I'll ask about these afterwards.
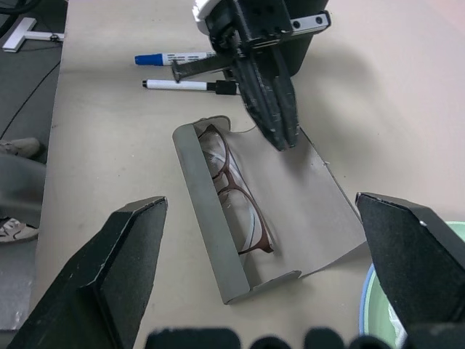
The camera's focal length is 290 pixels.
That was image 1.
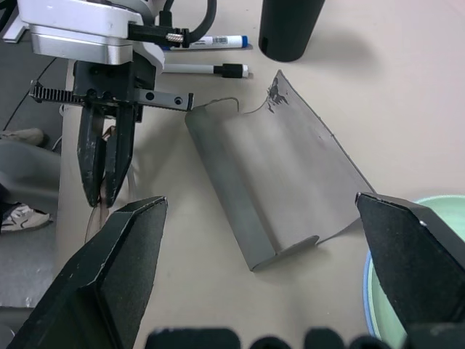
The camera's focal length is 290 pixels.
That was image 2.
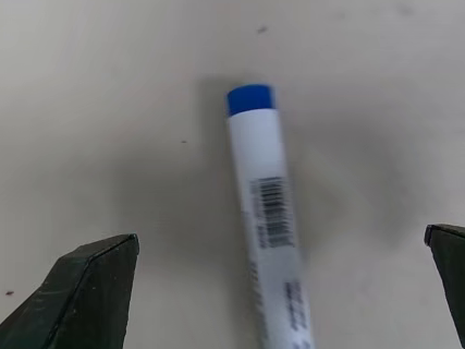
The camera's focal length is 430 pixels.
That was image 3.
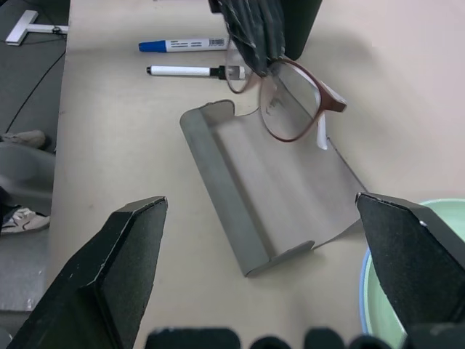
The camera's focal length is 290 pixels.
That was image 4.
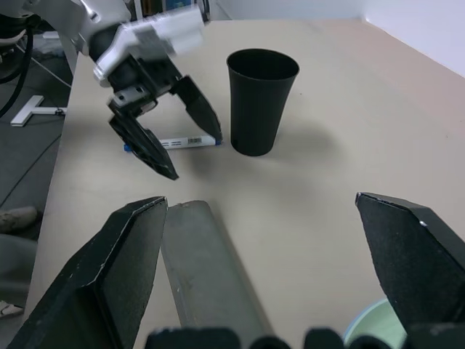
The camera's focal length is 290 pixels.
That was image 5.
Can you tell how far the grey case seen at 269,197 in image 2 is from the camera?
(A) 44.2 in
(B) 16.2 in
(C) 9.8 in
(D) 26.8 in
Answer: (C)
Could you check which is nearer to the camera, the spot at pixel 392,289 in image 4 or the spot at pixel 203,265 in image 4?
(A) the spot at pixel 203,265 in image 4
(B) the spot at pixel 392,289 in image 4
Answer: (B)
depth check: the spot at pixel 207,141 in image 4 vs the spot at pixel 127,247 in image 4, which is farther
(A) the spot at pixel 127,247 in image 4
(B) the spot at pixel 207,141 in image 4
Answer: (B)
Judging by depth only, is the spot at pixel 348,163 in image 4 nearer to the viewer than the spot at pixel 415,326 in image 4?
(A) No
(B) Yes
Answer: (A)
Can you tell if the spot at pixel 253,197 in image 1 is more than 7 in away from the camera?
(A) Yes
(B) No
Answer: (A)
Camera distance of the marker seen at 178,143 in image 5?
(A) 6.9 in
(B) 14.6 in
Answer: (B)
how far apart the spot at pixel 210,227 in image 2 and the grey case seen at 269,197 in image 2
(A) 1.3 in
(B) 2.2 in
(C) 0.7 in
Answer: (B)
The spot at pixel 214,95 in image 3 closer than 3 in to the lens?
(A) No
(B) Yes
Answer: (A)
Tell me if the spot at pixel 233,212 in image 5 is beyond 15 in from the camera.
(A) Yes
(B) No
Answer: (B)
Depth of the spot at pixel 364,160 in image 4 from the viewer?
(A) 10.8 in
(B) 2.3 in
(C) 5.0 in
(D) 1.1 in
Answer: (A)
